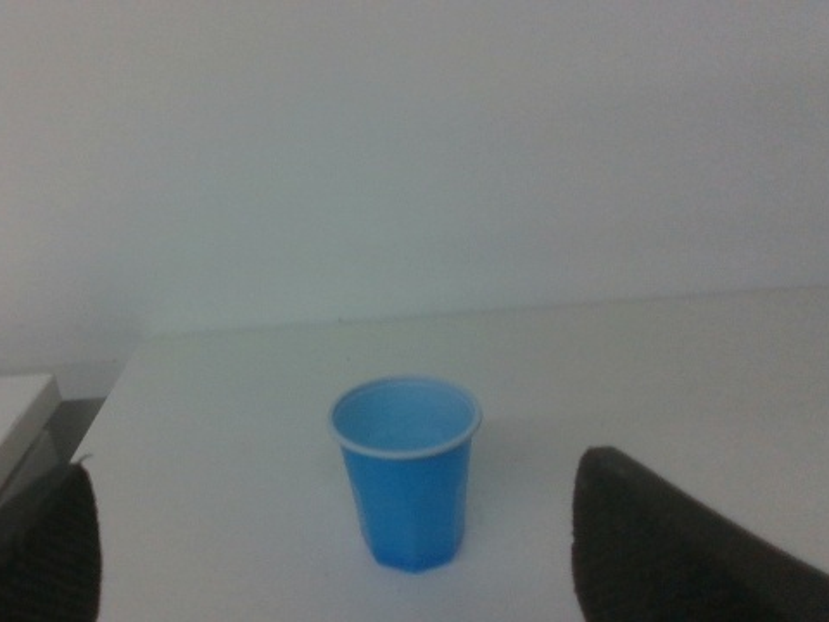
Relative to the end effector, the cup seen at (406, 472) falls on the right.
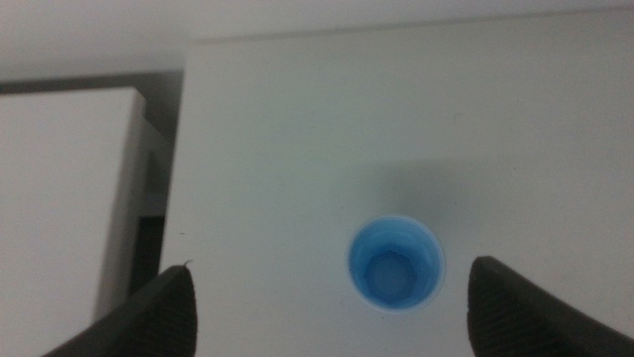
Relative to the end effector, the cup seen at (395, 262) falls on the right.
